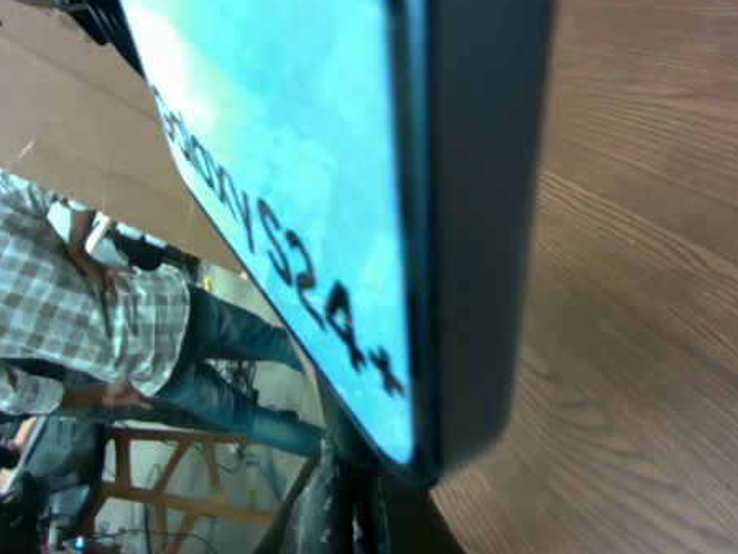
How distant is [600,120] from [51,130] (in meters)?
0.65

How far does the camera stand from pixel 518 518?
47.2 cm

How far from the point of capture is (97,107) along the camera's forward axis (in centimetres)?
66.9

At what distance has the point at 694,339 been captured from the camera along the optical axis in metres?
0.41

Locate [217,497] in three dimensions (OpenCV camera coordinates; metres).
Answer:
(-0.613, 0.893, 2.171)

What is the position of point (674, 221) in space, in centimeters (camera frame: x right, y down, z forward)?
(26.7, -4.9, 46.1)

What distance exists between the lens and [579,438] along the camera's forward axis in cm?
45.6

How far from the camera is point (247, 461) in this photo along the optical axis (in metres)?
2.35

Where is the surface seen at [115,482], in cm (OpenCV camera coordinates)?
(-90.5, 73.4, 191.1)

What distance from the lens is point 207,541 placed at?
206.9 centimetres

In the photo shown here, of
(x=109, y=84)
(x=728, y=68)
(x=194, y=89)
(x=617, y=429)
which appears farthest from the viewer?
(x=109, y=84)

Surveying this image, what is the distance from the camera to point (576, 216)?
54.3 centimetres

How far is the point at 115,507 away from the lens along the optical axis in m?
2.04

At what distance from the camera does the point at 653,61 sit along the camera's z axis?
54.0cm

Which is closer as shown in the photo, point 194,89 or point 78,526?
point 194,89

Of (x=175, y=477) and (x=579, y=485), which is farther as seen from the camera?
(x=175, y=477)

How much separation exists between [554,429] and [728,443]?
0.14 meters

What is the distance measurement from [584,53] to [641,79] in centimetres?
10.0

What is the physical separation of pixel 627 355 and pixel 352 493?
0.44 m

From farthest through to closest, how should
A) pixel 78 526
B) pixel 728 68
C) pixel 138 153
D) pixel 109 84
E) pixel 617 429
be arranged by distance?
pixel 78 526 → pixel 138 153 → pixel 109 84 → pixel 728 68 → pixel 617 429

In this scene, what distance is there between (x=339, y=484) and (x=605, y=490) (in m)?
0.42

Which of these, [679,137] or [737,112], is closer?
[737,112]

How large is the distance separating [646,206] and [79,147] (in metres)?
0.66
